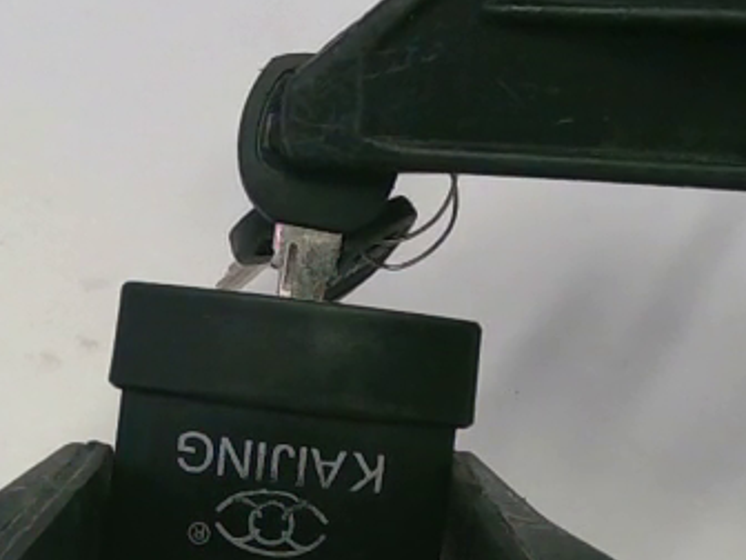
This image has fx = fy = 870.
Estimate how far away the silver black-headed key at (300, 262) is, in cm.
14.7
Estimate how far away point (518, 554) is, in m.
0.10
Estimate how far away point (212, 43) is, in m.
0.47
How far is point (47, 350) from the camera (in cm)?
33.5
